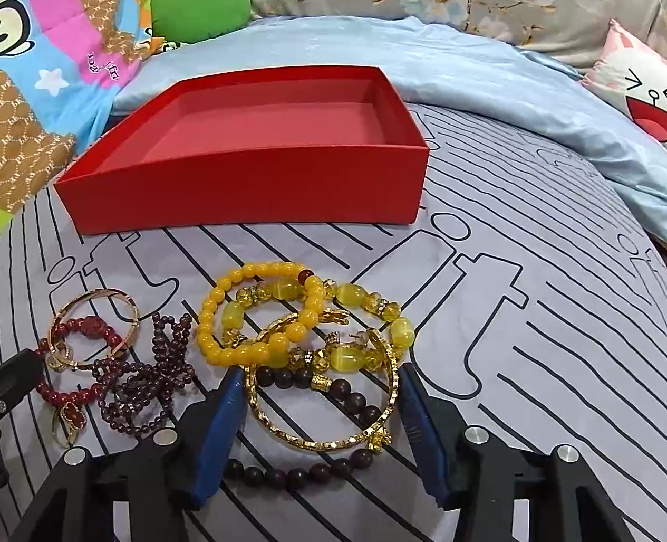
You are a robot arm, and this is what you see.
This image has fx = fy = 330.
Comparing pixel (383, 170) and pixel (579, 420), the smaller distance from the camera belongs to pixel (579, 420).
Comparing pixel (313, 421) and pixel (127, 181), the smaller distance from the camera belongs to pixel (313, 421).
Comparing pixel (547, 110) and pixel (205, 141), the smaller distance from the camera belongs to pixel (205, 141).
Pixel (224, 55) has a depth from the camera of 470 millimetres.
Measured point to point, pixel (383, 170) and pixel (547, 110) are 350 millimetres apart.
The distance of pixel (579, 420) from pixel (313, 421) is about 122 millimetres.
